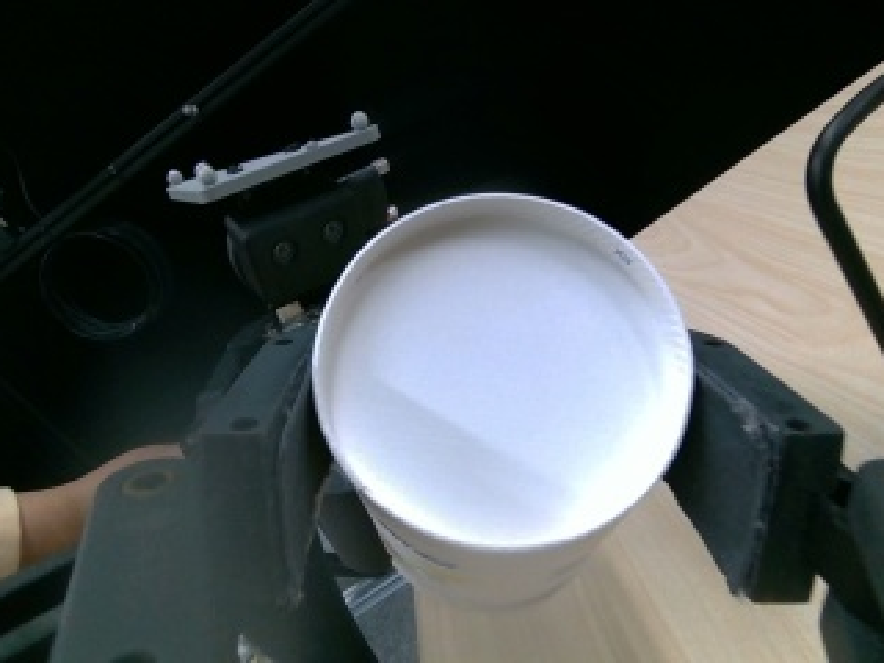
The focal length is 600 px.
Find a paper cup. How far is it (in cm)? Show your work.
Pixel: (501, 352)
Endpoints: (412, 215), (597, 542)
Size in pixels = √((597 − 412)² + (542 − 215)²) = 376 px
True size ≈ 5.1 cm
Distance from the camera = focal length × true size / size in pixels = 600 × 5.1 / 376 = 8.1 cm
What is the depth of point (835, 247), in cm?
16.5
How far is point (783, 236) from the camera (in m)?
0.360
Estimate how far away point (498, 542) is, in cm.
7.4
